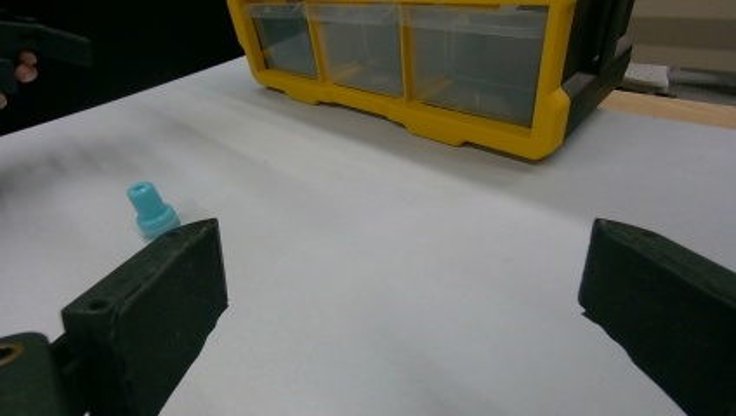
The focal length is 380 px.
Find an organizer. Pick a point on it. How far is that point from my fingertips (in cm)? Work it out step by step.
Where the fingertips would meet: pixel (397, 229), depth ~ 11.2 cm
Organizer: pixel (486, 73), depth ~ 27.7 cm
Forward = object depth - fingertip depth = 27.7 - 11.2 = 16.5 cm
Right of the fingertips ~ 7.9 cm
Down from the fingertips ~ -10.5 cm
Distance = sqrt(forward**2 + right**2 + down**2) = sqrt(16.5**2 + 7.9**2 + (-10.5)**2) = 21.1 cm
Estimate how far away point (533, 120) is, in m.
0.25
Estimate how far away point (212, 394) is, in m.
0.17
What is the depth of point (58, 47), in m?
0.34
